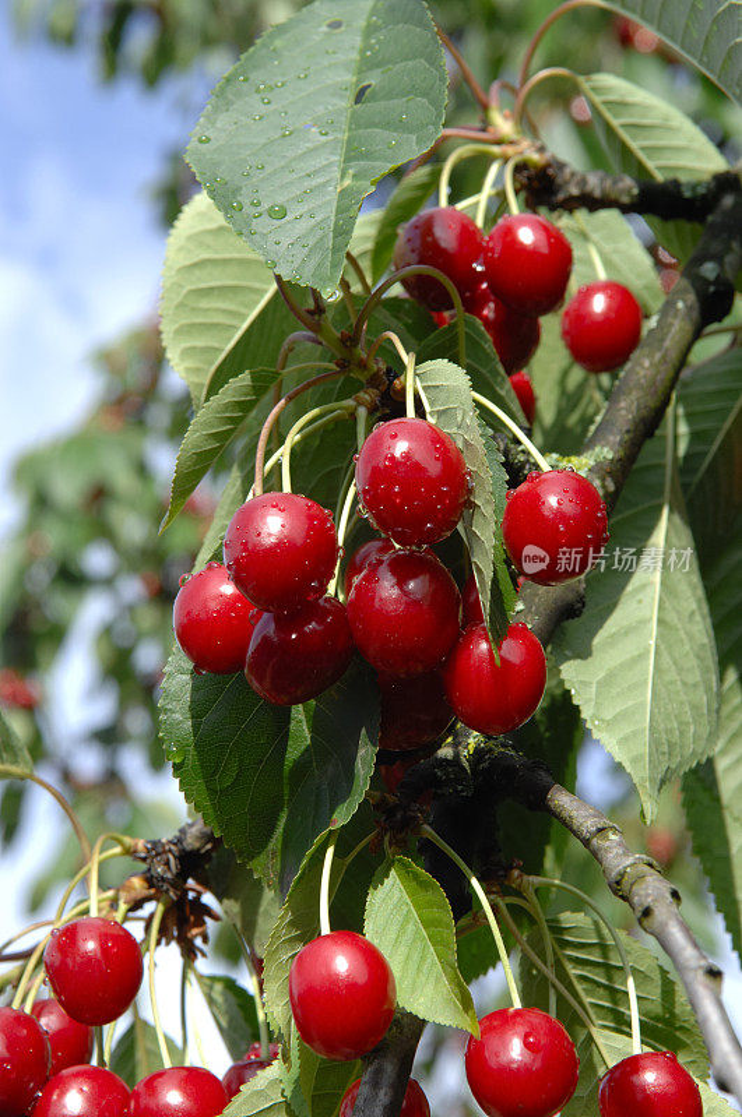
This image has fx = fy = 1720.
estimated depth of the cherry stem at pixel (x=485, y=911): 29 cm
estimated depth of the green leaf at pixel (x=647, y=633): 36 cm
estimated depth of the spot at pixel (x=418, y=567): 29 cm
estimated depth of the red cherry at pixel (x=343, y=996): 26 cm
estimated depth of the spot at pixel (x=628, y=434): 35 cm
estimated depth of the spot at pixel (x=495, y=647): 28 cm
